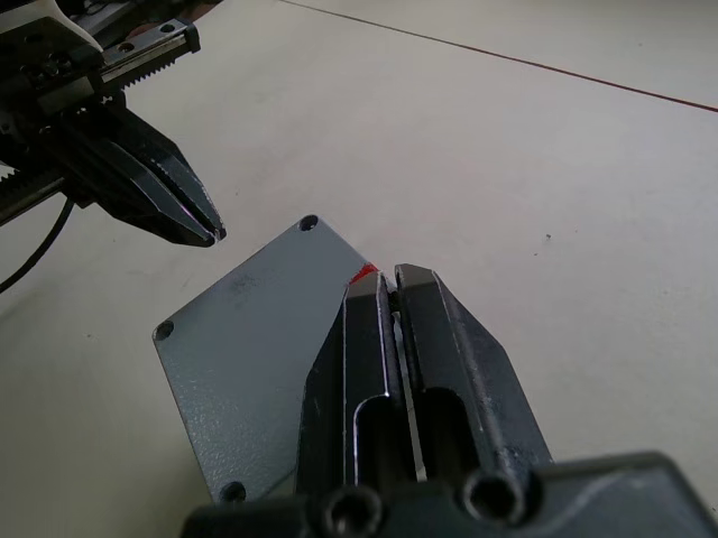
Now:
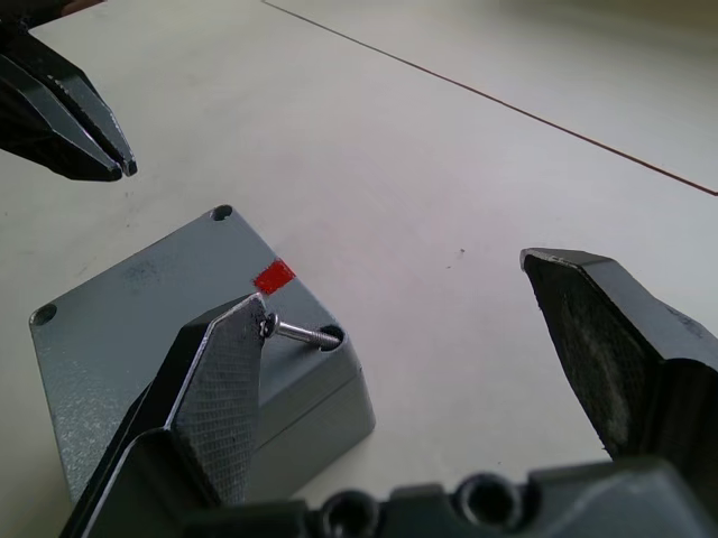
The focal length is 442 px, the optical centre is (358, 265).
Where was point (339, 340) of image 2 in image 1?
moved
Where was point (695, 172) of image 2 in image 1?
out of view
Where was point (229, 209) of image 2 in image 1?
moved
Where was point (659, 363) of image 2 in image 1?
on the gripper
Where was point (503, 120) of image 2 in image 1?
[575, 93]
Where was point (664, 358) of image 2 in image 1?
on the gripper
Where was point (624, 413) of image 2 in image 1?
on the gripper
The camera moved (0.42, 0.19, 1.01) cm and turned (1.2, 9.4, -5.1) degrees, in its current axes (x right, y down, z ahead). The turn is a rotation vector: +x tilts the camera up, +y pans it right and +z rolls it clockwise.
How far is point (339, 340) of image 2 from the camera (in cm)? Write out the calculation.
In image 1: it moved, so can't triangulate
Depth by eye ≈ 11.4 cm
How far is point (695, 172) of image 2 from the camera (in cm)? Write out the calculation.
In image 1: out of view, so can't triangulate
Depth by eye ≈ 20.1 cm
